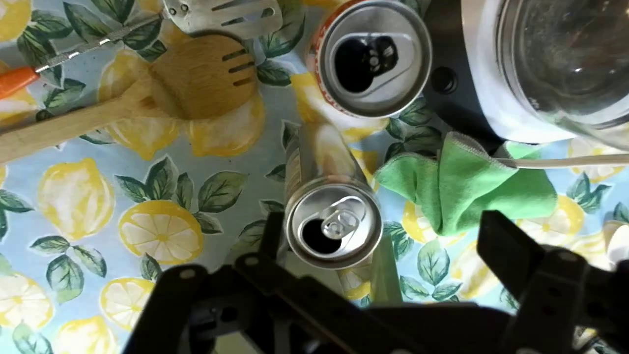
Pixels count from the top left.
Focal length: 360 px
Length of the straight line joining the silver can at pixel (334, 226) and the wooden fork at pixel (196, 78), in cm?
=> 19.3
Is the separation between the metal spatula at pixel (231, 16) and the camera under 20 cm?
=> No
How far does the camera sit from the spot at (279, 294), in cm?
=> 9.2
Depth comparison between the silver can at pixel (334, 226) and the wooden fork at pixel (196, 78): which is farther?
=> wooden fork
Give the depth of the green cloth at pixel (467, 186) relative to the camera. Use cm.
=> 30.0
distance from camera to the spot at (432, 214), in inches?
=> 13.1
